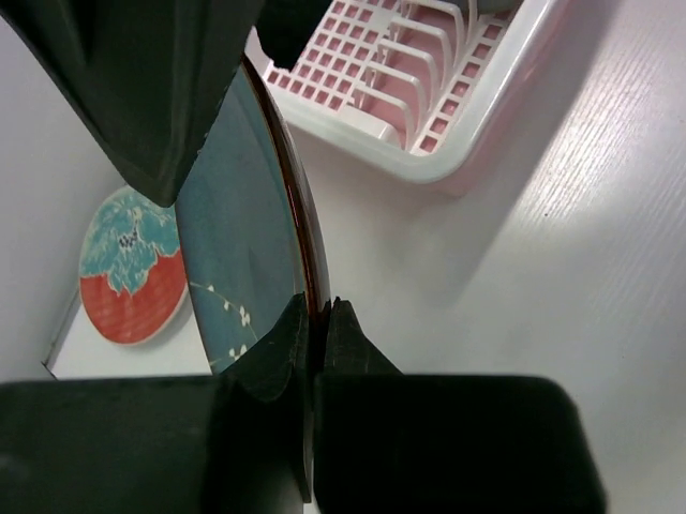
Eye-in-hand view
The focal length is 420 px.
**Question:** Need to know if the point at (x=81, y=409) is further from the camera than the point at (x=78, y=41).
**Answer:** No

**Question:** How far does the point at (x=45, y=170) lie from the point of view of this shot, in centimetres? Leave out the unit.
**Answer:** 56.9

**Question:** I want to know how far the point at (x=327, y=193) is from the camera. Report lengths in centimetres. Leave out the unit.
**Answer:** 46.0

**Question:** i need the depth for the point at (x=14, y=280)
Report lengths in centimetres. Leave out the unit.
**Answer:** 59.8

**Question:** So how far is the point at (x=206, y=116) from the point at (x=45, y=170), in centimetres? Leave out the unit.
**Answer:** 63.0

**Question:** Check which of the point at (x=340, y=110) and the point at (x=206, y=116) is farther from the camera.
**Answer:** point at (x=340, y=110)

